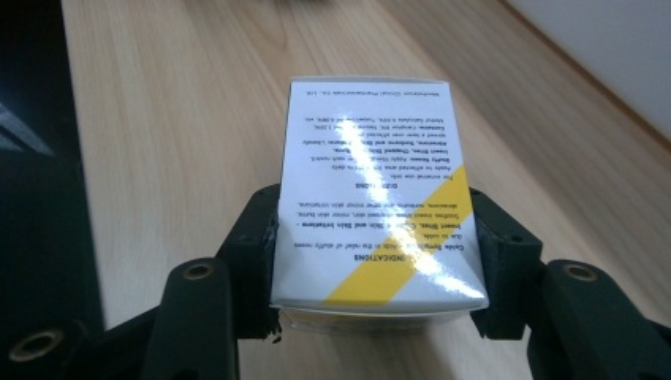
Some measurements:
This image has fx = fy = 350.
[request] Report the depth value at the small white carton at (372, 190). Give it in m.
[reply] 0.075 m
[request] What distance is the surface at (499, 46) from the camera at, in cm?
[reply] 16.7 cm
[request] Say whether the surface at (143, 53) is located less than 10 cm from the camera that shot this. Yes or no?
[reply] no
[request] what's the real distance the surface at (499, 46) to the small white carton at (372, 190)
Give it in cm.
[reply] 13.6 cm
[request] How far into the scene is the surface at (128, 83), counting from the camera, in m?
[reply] 0.165 m
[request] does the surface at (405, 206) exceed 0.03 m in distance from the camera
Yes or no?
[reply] yes
